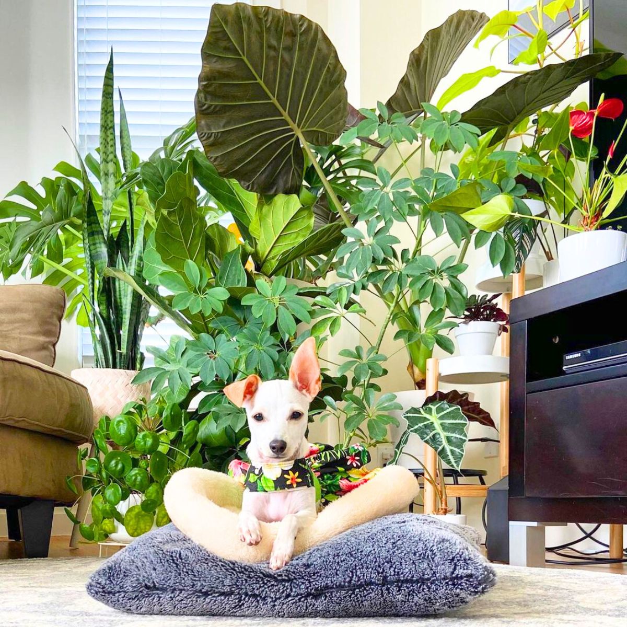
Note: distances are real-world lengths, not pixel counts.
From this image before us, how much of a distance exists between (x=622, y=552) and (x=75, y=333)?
85.8 inches

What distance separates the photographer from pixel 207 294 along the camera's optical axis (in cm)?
191

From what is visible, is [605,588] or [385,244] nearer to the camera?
[605,588]

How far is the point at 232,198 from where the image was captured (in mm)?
2322

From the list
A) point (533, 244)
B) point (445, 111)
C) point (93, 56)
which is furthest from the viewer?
point (93, 56)

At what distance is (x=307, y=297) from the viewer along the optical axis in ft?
8.13

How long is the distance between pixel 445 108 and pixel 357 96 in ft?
1.13

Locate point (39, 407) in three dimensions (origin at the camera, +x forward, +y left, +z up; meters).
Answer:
(1.76, 0.63, -0.22)

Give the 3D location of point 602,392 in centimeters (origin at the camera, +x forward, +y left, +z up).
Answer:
(142, -54, -15)

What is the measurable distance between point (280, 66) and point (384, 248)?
563 mm

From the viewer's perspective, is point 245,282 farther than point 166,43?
No

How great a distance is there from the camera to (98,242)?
2.33 m

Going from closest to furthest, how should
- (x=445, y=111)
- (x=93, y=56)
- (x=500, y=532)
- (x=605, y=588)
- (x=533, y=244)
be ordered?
(x=605, y=588)
(x=500, y=532)
(x=533, y=244)
(x=445, y=111)
(x=93, y=56)

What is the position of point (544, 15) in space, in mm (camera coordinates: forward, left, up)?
(2303, -691, 892)

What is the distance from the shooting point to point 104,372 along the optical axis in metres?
2.32

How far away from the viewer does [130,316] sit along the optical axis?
2.39 meters

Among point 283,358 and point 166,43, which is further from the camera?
point 166,43

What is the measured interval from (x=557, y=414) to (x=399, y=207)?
667 millimetres

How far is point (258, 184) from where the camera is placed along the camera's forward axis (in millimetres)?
2195

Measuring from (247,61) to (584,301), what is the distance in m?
1.06

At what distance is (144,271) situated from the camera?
81.0 inches

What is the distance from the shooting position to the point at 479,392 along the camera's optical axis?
256 cm

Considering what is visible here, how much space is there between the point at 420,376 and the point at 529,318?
0.76 m
